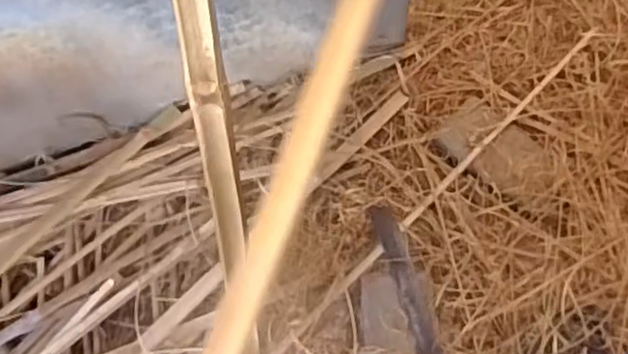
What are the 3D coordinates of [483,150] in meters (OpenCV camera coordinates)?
(0.267, -0.041, 1.035)

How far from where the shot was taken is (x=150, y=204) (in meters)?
1.064

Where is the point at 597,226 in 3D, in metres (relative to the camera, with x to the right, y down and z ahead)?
(0.419, 0.072, 0.970)

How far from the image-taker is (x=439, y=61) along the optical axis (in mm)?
1101

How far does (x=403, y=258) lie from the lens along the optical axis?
0.982 meters

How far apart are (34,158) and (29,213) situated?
0.096m

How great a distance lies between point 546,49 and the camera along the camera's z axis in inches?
43.22

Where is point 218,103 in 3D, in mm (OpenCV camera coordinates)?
(-99, -79, 731)

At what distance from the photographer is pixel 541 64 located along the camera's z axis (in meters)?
1.086

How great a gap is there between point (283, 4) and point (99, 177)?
378 millimetres

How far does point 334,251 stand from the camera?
1.020 m

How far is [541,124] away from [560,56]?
5.39 inches

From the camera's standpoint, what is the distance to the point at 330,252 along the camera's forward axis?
1021 mm

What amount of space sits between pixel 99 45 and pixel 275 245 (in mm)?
592

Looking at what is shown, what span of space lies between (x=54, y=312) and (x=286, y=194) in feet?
2.203

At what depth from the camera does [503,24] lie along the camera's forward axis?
3.672ft

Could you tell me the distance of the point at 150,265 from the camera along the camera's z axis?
1.022 m

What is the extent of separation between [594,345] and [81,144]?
0.800m
